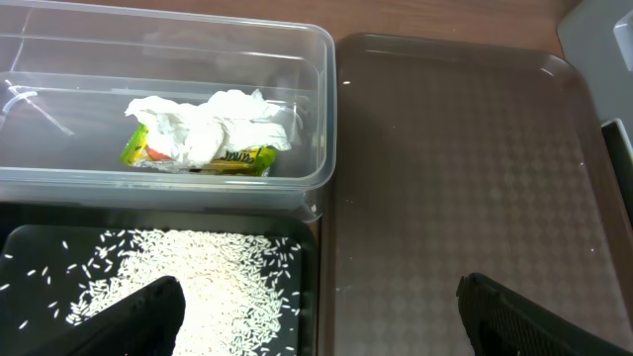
How far to the side of the end effector does the yellow-green wrapper @ <242, 157> lie? Answer in a sentence.

The horizontal offset in the image from the tool tip to the yellow-green wrapper @ <242, 157> is 2.5 inches to the left.

From the wrist camera view, how far is the black tray @ <40, 242> from the fingertips? Answer in a sentence.

From the end effector fingertips to the black tray @ <40, 242> it is 11.4 inches.

the crumpled white napkin @ <219, 125> less than 15 inches from the end effector fingertips
True or false?

true

How far does the TCP still need to travel forward to reach the level of the large brown serving tray @ <465, 169>? Answer in a sentence.

The axial distance from the jaws to the large brown serving tray @ <465, 169> is 9.1 inches.

Give the lateral move that would center the gripper on the large brown serving tray @ <465, 169>. Answer in a sentence.

Taken left-right from the claw, the large brown serving tray @ <465, 169> is located 5.9 inches to the right.

